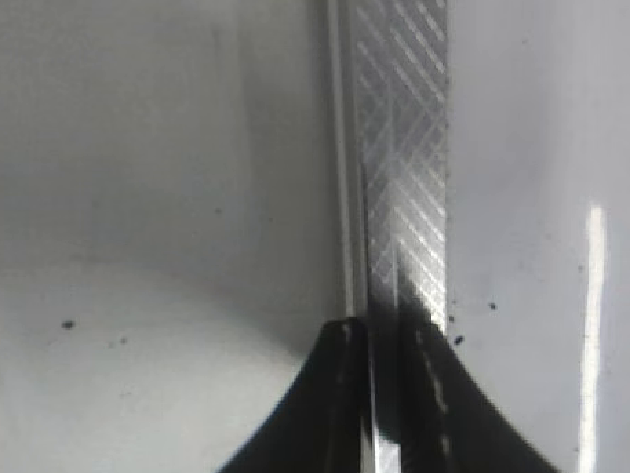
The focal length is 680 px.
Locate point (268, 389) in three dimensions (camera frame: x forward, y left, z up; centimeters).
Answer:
(12.3, 0.8, -2.7)

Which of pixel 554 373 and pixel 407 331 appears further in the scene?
pixel 554 373

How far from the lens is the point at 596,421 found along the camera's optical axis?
143 mm

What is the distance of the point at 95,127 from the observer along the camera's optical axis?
10.1cm

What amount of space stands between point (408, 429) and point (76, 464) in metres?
0.058

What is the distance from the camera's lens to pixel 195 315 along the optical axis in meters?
0.115

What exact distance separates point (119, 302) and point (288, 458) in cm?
4.5

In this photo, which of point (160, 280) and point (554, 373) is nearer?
point (160, 280)

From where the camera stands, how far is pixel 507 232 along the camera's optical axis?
0.121 meters

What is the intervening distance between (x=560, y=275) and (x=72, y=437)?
0.091 metres

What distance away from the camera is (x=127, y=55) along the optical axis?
0.098m

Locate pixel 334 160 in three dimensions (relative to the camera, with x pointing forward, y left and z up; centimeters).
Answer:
(11.0, -0.3, 1.2)

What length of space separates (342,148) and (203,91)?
2.4cm

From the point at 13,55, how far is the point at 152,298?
0.136ft

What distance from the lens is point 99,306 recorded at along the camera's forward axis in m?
0.111

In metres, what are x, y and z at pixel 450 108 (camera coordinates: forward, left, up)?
(0.110, -0.022, 0.021)

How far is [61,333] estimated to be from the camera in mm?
111

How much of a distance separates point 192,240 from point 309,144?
0.080 feet

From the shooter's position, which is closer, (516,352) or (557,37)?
(557,37)

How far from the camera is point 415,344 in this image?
0.106 m

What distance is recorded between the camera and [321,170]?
11.1 cm
